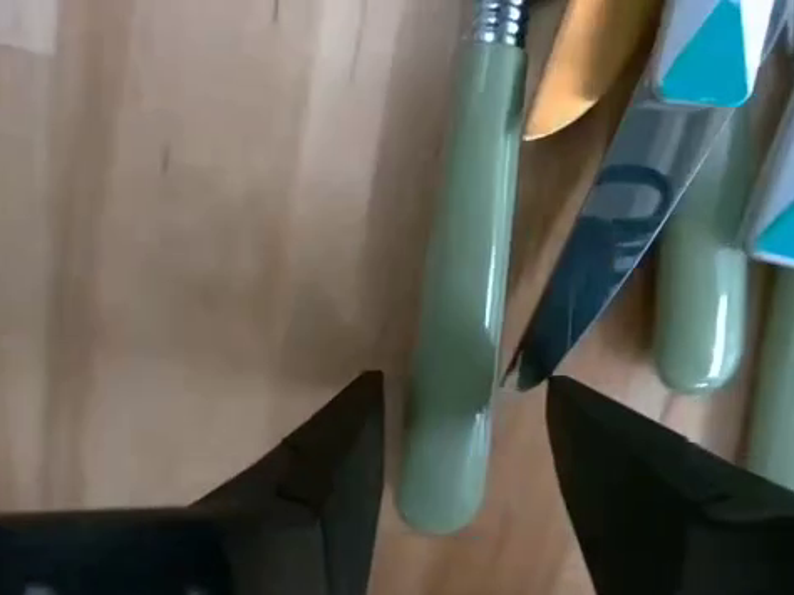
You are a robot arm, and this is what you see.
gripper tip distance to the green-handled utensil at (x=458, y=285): 24 mm.
